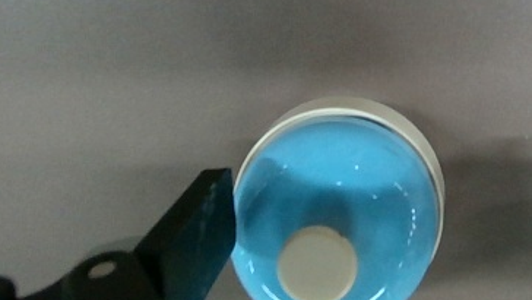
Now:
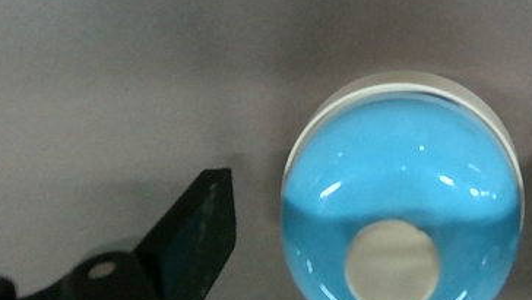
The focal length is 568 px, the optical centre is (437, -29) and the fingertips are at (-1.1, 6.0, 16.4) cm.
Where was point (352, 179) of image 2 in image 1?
[292, 190]
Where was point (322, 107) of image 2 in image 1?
[278, 121]
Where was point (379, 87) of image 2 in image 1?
[323, 110]
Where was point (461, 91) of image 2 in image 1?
[395, 117]
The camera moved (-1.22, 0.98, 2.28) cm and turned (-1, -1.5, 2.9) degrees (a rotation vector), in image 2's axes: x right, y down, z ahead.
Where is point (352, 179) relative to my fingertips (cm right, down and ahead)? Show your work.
In image 1: (292, 190)
Lens distortion: small
Corrected for the turn = (292, 190) rotated by (1, 1.5, -2.9) degrees = (319, 184)
Shift in x = 319 - 352 = -33 px
Pixels from centre = 319 - 437 = -118 px
Depth = (focal length * move right - pixels from centre * move ahead) / shift = (568 * (-1.22) - (-118) * 2.28) / (-33) = (-692.96 - (-269.04)) / (-33) = -423.92 / (-33) = 12.8 cm
Right of the camera = (x - centre x) * depth / focal length = (352 - 437) * 12.8 / 568 = -1.9 cm
Down from the camera = (y - centre y) * depth / focal length = (179 - (-29)) * 12.8 / 568 = 4.7 cm
From the fingertips = (right, down, depth) - fingertips = (-1.9, 4.7, 12.8) - (-1.1, 6.0, 16.4) = (-0.8, -1.3, -3.6) cm
Between the fingers? maybe
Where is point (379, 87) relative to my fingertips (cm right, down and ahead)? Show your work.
In image 1: (323, 110)
Lens distortion: small
Corrected for the turn = (323, 110) rotated by (1, 1.5, -2.9) degrees = (346, 104)
Shift in x = 346 - 379 = -33 px
Pixels from centre = 346 - 437 = -91 px
Depth = (focal length * move right - pixels from centre * move ahead) / shift = (568 * (-1.22) - (-91) * 2.28) / (-33) = (-692.96 - (-207.48)) / (-33) = -485.48 / (-33) = 14.7 cm
Right of the camera = (x - centre x) * depth / focal length = (379 - 437) * 14.7 / 568 = -1.5 cm
Down from the camera = (y - centre y) * depth / focal length = (87 - (-29)) * 14.7 / 568 = 3.0 cm
From the fingertips = (right, down, depth) - fingertips = (-1.5, 3.0, 14.7) - (-1.1, 6.0, 16.4) = (-0.4, -3.0, -1.7) cm
Between the fingers? no
